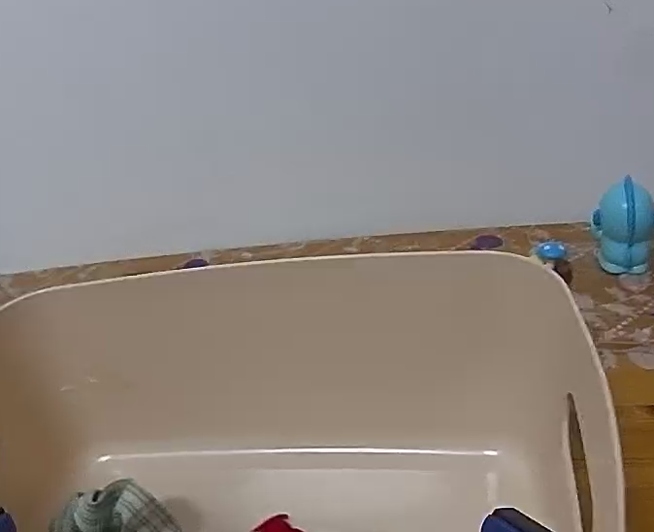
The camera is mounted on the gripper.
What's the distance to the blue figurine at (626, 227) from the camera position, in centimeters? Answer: 49.0 cm
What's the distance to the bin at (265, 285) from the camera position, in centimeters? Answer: 35.7 cm
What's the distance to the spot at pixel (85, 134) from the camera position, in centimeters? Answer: 60.3 cm
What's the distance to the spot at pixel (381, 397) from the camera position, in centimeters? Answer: 37.4 cm
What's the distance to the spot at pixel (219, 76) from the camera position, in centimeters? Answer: 56.8 cm
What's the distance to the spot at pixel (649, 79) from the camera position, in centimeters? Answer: 52.4 cm
